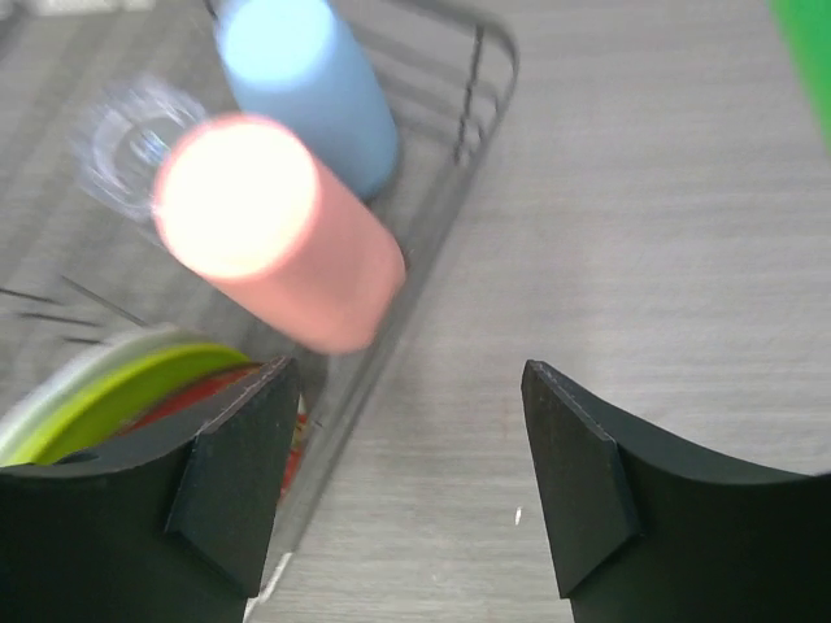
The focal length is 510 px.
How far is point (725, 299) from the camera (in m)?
0.305
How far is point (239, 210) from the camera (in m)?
0.178
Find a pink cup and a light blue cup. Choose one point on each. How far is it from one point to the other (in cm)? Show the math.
Pink cup: at (252, 213), depth ~ 17.7 cm
Light blue cup: at (299, 70), depth ~ 21.3 cm
Gap in the image plane ~ 6.8 cm
Depth gap = 21.3 - 17.7 = 3.6 cm
Distance = sqrt(gap in the image plane**2 + depth gap**2) = sqrt(6.8**2 + 3.6**2) = 7.7 cm
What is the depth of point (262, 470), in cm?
11.4
